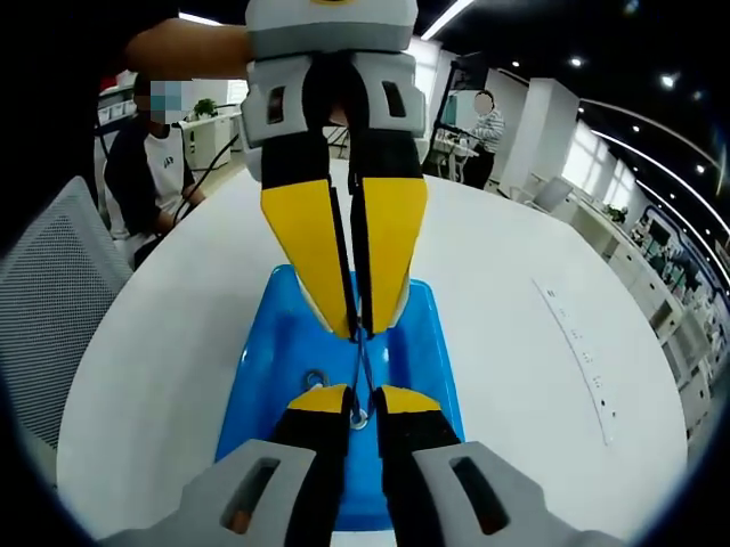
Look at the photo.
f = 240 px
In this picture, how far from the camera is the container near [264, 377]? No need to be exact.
The container near [264, 377] sits 142 millimeters from the camera.

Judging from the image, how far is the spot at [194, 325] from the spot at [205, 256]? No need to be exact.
As the crow flies, the spot at [194, 325] to the spot at [205, 256] is 104 millimeters.

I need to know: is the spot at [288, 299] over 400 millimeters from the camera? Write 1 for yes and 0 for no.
0

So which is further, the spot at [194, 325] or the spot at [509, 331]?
Between the spot at [509, 331] and the spot at [194, 325], the one that lies farther from the camera is the spot at [509, 331].

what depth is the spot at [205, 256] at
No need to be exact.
The camera is separated from the spot at [205, 256] by 243 millimeters.

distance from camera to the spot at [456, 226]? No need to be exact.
Relative to the camera, the spot at [456, 226] sits at a depth of 415 millimeters.

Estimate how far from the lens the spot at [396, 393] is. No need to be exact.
The camera depth at the spot at [396, 393] is 98 millimeters.

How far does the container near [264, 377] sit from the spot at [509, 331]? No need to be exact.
Measured point to point, the spot at [509, 331] and the container near [264, 377] are 251 millimeters apart.

